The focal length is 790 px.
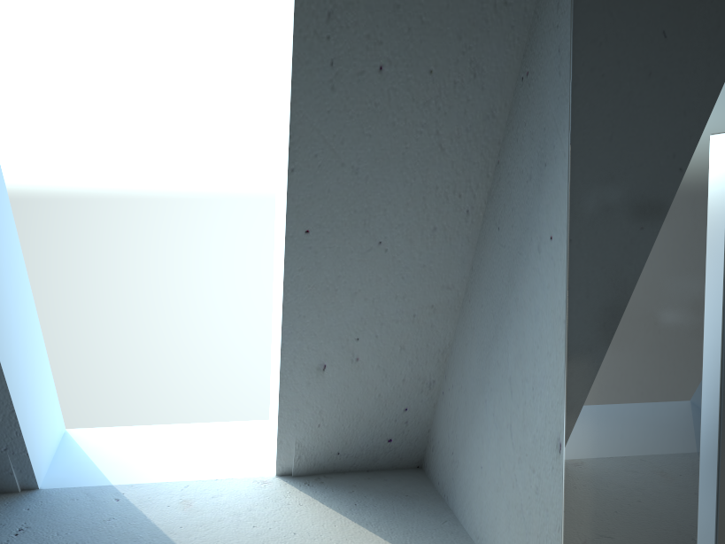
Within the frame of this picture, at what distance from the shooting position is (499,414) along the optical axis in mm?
1669

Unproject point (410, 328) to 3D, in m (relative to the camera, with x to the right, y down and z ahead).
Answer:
(0.12, 0.14, 1.96)

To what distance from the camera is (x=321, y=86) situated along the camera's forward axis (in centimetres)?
148

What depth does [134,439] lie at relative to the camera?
250cm

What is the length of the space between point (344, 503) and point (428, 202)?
88 centimetres

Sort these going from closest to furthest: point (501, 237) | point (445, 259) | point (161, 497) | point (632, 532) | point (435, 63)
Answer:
point (632, 532) < point (435, 63) < point (501, 237) < point (445, 259) < point (161, 497)

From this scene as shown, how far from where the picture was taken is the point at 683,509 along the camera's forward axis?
99 cm

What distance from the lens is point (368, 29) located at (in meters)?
1.42

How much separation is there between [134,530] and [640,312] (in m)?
1.39

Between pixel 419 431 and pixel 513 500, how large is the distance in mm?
680

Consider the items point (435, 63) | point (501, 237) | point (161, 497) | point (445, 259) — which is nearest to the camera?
point (435, 63)

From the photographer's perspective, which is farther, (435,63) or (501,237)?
(501,237)

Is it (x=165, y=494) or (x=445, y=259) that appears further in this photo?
(x=165, y=494)

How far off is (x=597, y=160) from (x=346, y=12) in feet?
1.71

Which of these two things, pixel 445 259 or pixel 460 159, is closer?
pixel 460 159

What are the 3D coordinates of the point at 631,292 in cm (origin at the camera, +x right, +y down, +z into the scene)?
(38, 3, 111)

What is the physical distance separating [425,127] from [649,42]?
58cm

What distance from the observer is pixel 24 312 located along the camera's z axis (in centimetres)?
207

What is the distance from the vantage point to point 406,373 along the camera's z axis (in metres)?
2.08

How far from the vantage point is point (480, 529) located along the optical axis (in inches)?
71.6

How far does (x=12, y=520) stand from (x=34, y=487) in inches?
8.4

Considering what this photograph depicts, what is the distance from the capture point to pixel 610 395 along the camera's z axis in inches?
46.3

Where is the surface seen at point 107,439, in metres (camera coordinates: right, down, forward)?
(-0.81, 0.53, 2.49)
